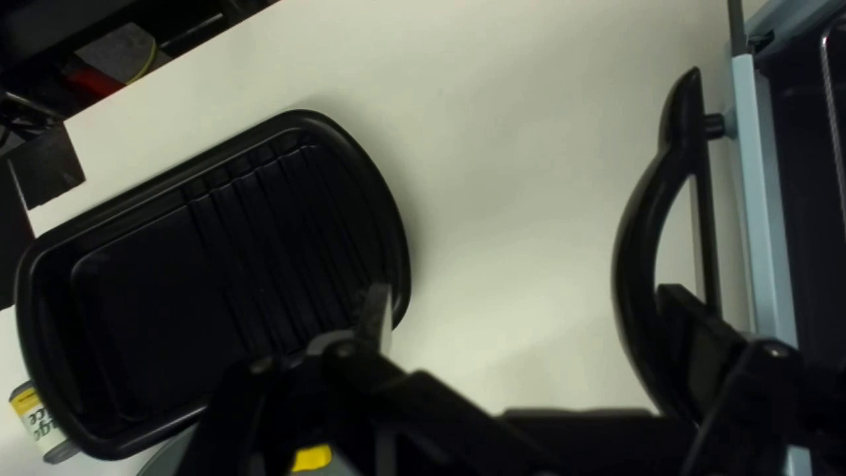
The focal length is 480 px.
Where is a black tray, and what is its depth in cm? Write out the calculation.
Pixel: (218, 277)
Edges: (28, 372), (390, 193)
Span in pixels = √((390 - 28)² + (372 - 193)²) = 404 px
Actual span ≈ 25.9 cm
Depth = focal length × actual span / span in pixels = 480 × 25.9 / 404 = 30.8 cm
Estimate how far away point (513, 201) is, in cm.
31.5
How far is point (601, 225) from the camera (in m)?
0.307
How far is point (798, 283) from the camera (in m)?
0.267
